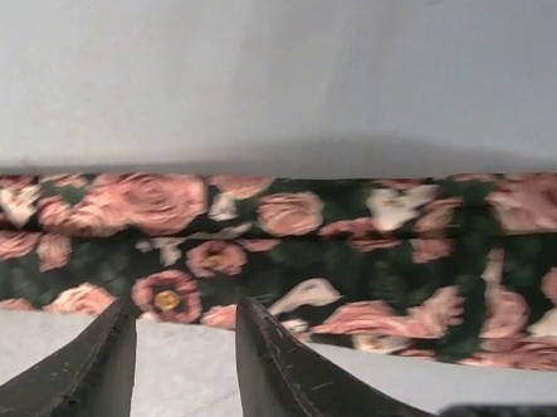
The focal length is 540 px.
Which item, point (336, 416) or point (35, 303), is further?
point (35, 303)

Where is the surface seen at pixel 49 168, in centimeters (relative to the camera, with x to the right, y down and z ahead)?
(-8.6, -1.5, 19.5)

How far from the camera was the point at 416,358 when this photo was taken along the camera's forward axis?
20.1 centimetres

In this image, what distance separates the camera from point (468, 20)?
6.71 inches

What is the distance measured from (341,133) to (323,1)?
4.0cm

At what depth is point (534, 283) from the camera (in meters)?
0.178

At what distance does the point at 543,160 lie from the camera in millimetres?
179

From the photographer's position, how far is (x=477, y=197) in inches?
6.99

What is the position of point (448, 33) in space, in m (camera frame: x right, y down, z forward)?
(0.048, -0.051, 0.172)

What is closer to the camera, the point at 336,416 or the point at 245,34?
the point at 336,416

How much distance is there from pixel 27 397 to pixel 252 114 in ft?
0.415

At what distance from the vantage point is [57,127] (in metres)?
0.190

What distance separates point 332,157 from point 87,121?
87mm

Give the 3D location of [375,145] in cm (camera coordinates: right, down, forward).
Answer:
(3.0, -2.0, 18.2)

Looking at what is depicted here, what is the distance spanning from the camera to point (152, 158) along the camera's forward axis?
19.0cm

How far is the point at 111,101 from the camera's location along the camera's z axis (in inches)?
7.31

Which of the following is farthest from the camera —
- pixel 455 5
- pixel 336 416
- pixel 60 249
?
pixel 60 249

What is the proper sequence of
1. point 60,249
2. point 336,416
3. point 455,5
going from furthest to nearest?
point 60,249, point 455,5, point 336,416

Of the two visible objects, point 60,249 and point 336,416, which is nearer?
point 336,416

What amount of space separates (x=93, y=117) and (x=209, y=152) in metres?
0.044

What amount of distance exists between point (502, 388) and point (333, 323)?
0.066m

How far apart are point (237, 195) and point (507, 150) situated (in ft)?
0.274

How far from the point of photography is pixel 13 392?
7.7cm
